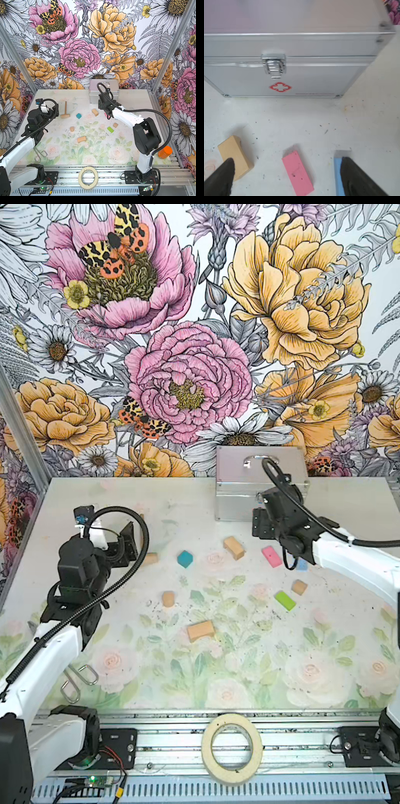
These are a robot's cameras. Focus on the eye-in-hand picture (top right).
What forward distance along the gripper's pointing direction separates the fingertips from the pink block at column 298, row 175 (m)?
0.068
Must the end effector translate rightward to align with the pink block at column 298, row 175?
yes
